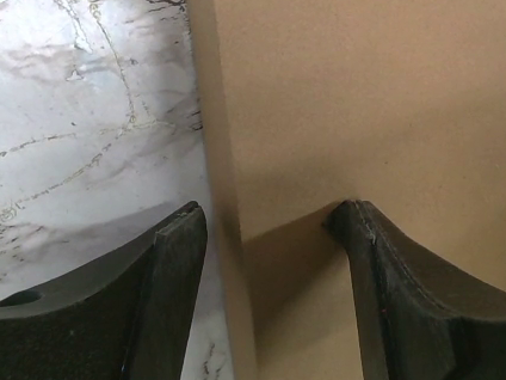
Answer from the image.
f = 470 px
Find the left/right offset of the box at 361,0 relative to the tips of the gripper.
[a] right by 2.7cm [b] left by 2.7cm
[a] right by 2.7cm

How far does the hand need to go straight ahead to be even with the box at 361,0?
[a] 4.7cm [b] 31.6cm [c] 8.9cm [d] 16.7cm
[a] 4.7cm

